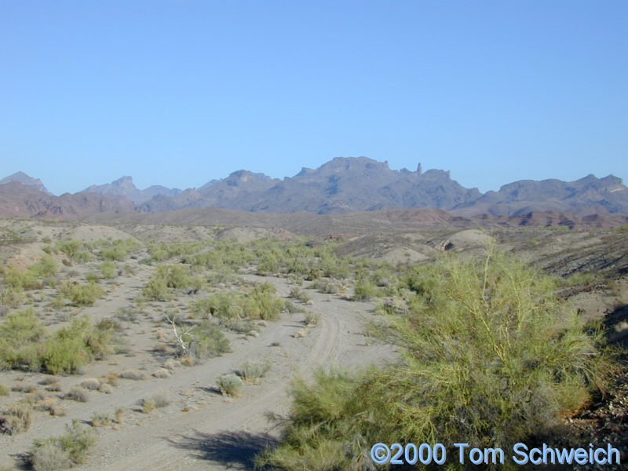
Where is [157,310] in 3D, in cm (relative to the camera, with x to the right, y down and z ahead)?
(-845, 405, 2870)

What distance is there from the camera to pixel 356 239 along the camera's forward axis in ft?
251

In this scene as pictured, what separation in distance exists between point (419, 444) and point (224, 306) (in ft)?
63.5

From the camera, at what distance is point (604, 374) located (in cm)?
872

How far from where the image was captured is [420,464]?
8023mm

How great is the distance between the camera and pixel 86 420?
1275cm

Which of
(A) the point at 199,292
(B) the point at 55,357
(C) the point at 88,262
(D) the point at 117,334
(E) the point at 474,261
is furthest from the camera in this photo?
(C) the point at 88,262

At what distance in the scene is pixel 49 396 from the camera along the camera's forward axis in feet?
46.6

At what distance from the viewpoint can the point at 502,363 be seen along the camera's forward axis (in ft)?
27.4

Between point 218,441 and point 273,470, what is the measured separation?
98.8 inches

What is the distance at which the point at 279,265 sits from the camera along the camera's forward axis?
54562mm

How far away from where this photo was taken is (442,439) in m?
7.91

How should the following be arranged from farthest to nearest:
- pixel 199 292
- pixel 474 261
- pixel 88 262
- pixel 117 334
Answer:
pixel 88 262 → pixel 199 292 → pixel 117 334 → pixel 474 261

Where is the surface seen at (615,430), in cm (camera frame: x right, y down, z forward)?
(418, 271, 739)

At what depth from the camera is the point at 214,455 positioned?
36.7 ft

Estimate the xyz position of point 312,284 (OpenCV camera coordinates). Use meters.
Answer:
(-0.09, 3.84, 41.56)

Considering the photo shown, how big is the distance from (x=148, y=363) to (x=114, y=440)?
7.03 meters

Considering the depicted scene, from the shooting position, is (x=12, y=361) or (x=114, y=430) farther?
(x=12, y=361)

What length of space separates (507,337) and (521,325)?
1.18 feet

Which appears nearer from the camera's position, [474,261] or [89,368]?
[474,261]

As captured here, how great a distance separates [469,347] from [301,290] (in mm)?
31746

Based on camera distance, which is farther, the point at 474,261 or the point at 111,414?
the point at 111,414

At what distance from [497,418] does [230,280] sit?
34832 millimetres
